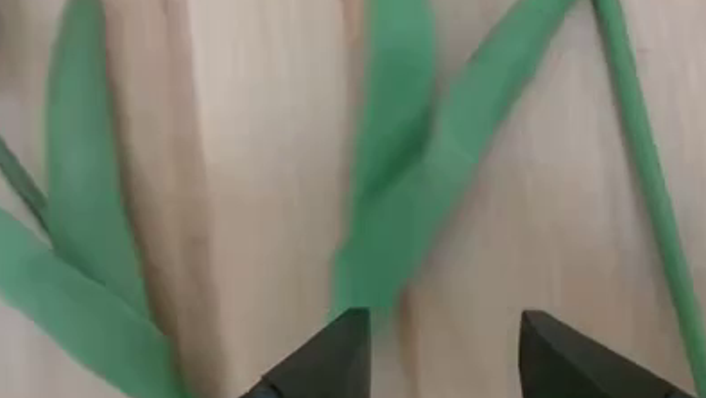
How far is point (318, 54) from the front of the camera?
13.7 centimetres

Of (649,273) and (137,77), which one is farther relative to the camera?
(137,77)

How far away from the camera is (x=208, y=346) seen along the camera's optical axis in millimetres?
143

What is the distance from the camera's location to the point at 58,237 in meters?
0.14

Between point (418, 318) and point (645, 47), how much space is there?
0.08 meters

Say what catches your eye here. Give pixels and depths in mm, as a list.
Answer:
- thin stem (647, 174): 118 mm

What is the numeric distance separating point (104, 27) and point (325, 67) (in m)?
0.06

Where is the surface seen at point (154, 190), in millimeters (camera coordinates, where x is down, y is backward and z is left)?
(-2, -147, 48)

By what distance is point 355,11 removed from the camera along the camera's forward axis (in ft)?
0.44

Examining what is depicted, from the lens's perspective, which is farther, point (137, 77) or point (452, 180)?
point (137, 77)

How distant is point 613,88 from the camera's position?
12.1 cm

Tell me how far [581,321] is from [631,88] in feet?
0.17

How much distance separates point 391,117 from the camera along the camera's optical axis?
0.428 ft

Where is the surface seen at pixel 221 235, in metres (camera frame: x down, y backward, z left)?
(0.009, -0.143, 0.031)

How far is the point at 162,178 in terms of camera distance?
14.6cm

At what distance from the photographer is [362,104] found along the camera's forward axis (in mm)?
134

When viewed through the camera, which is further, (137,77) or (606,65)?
(137,77)

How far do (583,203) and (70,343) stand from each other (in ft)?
0.39
